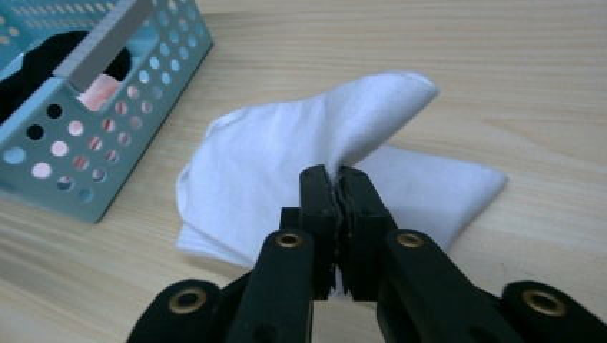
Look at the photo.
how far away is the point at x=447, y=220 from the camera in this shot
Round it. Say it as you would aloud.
sixteen centimetres

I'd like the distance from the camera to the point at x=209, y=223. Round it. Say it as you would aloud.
eighteen centimetres

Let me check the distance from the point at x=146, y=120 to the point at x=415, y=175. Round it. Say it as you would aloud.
nineteen centimetres

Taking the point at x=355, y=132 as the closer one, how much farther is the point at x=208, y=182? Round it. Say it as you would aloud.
nine centimetres

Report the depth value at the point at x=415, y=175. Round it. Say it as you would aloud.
seventeen centimetres

